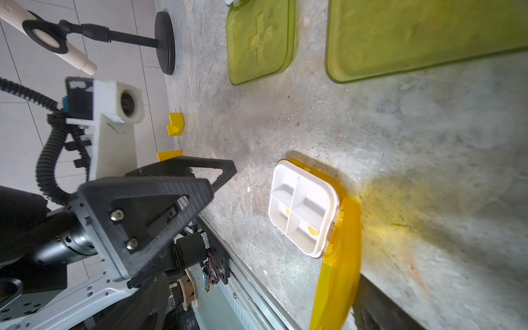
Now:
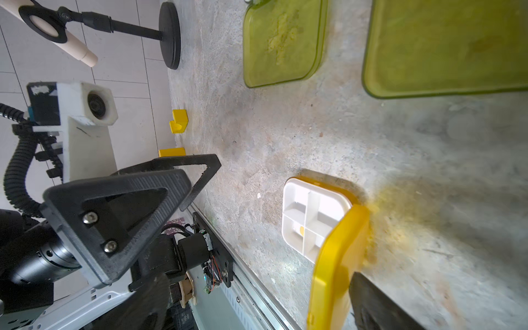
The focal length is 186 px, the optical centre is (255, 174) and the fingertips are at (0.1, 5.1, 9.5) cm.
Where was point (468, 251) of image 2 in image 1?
[426, 221]
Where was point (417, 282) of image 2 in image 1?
[387, 256]
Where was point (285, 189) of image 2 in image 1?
[275, 173]
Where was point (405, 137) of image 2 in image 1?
[368, 118]
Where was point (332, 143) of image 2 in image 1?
[308, 130]
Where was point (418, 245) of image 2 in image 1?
[385, 220]
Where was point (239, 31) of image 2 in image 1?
[224, 33]
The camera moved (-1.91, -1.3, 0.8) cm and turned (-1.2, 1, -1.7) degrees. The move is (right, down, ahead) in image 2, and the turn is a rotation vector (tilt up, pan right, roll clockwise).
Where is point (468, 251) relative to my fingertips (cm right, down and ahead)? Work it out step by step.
Same point in image 1: (426, 221)
Lens distortion: small
Without the rotation = (426, 221) rotated by (1.2, -1, 1.7) degrees = (418, 221)
Disparity in x = 418 - 468 = -50 px
Pixels from centre = 418 - 255 = 163 px
Depth = (focal length * move right - pixels from centre * move ahead) / disparity = (186 * (-1.91) - 163 * 0.8) / (-50) = (-355.26 - 130.4) / (-50) = -485.66 / (-50) = 9.7 cm
Right of the camera ~ 11.2 cm
Down from the camera ~ 3.7 cm
From the fingertips = (right, down, depth) - fingertips = (11.2, 3.7, 9.7) - (0.1, 5.1, 9.5) = (11.1, -1.4, 0.2) cm
Would the fingertips close on that exact spot? no
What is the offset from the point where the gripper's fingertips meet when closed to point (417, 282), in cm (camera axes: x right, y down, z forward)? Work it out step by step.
Same point in image 1: (387, 256)
Lens distortion: small
Without the rotation = (387, 256) rotated by (1.2, -1, 1.7) degrees = (379, 254)
Disparity in x = 379 - 417 = -38 px
Pixels from centre = 379 - 255 = 124 px
Depth = (focal length * move right - pixels from centre * move ahead) / disparity = (186 * (-1.91) - 124 * 0.8) / (-38) = (-355.26 - 99.2) / (-38) = -454.46 / (-38) = 12.0 cm
Right of the camera ~ 10.5 cm
Down from the camera ~ 6.5 cm
From the fingertips = (right, down, depth) - fingertips = (10.5, 6.5, 12.0) - (0.1, 5.1, 9.5) = (10.4, 1.4, 2.5) cm
Would the fingertips close on that exact spot? no
